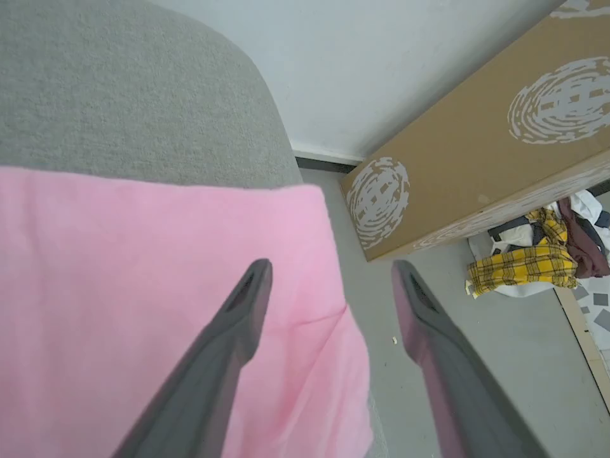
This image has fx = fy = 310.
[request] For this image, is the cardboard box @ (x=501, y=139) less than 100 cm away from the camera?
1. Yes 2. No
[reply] 1. Yes
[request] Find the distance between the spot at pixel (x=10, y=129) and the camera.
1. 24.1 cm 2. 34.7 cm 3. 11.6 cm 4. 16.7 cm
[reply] 4. 16.7 cm
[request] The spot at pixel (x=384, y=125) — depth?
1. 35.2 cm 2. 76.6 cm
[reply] 2. 76.6 cm
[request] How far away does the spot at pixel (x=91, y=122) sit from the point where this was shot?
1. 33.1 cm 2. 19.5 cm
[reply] 2. 19.5 cm
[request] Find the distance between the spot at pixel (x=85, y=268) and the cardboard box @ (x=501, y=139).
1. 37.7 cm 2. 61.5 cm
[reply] 2. 61.5 cm
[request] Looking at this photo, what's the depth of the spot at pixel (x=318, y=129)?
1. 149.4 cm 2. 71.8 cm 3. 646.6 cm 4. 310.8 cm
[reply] 2. 71.8 cm
